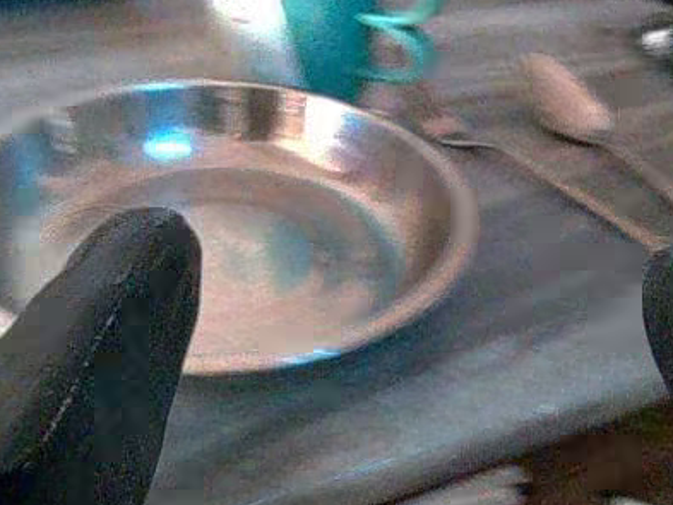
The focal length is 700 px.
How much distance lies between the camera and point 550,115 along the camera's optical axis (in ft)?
1.075

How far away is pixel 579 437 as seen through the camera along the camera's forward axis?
20.0cm

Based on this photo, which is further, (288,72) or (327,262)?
(288,72)

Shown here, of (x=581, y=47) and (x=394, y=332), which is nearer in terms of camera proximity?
(x=394, y=332)

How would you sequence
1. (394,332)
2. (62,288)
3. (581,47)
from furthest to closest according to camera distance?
(581,47)
(394,332)
(62,288)

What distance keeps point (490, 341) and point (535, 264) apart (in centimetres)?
4.5

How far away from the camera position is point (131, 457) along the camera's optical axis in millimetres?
79

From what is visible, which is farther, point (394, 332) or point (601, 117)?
point (601, 117)

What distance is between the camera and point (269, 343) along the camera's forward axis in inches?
7.60

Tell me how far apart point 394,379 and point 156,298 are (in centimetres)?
11.7

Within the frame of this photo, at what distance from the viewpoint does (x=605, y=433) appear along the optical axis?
20.4 cm

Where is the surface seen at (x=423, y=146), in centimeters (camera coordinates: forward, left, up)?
(24.5, -3.1, 3.8)

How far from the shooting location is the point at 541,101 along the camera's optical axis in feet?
1.090

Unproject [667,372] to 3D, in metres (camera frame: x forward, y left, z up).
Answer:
(0.095, -0.046, -0.017)

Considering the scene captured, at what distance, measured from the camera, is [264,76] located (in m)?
0.280

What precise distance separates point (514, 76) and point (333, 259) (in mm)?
214

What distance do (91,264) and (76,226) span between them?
148 mm

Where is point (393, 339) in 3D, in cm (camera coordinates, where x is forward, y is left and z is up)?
(20.4, -1.7, -2.5)

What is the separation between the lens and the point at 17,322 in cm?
7.2

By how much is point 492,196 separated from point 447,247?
3.02 inches

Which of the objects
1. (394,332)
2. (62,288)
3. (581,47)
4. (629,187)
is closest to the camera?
(62,288)

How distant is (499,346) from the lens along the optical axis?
0.205 metres

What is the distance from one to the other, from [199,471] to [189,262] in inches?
3.28
